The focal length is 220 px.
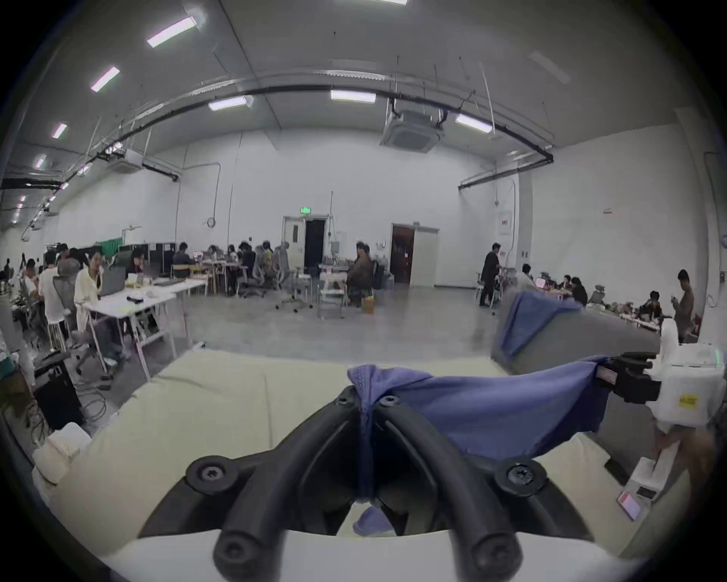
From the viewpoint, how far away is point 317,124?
18.361 ft

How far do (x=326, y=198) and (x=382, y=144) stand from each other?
3.201 metres

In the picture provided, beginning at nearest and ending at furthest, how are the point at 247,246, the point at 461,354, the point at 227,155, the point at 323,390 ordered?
the point at 323,390 < the point at 461,354 < the point at 247,246 < the point at 227,155

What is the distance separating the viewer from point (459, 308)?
15.209 ft

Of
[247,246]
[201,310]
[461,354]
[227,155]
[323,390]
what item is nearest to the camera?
[323,390]

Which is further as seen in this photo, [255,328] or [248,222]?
[248,222]

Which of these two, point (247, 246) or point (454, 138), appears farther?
point (454, 138)

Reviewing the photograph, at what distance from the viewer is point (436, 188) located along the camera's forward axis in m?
6.609

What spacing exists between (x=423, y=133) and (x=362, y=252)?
101.72 inches

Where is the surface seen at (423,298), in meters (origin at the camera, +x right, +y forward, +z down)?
(1.572, 5.511, 0.177)

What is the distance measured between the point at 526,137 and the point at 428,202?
154.66 inches

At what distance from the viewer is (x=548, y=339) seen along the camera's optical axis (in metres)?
0.794

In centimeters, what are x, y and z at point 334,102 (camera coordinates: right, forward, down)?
(-80.8, 439.4, -521.3)

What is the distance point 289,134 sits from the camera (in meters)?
5.717

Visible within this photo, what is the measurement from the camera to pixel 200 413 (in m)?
0.583

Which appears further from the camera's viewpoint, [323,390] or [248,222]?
[248,222]

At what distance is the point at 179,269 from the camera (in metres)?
3.641

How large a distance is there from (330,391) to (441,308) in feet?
13.593

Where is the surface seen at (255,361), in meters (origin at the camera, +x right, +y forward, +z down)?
(-0.595, 1.049, 0.382)

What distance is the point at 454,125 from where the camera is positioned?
488.2cm

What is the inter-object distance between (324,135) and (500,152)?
20.223 ft

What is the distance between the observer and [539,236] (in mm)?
5579

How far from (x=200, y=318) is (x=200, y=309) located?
0.528 m
